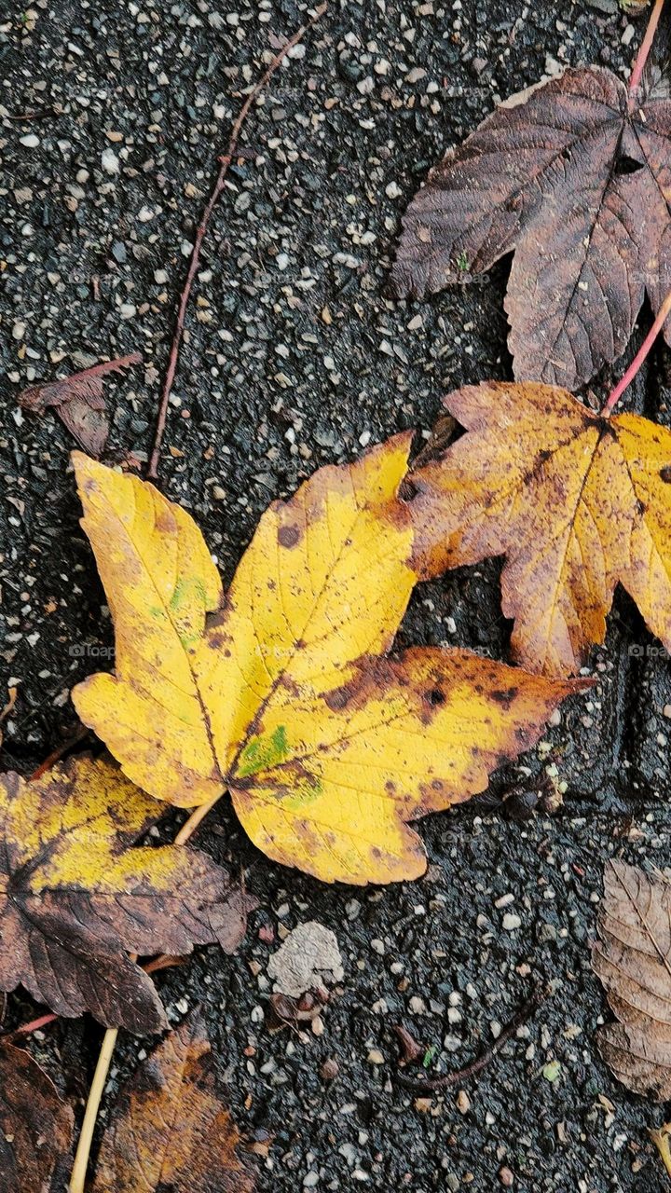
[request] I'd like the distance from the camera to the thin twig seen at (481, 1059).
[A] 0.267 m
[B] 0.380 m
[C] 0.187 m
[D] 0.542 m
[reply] [B]
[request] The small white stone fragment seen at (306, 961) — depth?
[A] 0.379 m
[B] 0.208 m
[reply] [A]
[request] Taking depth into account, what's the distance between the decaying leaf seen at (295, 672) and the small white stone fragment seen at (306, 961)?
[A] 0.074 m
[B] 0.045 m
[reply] [A]
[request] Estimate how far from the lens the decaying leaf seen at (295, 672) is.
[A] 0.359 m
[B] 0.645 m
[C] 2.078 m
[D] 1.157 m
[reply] [A]
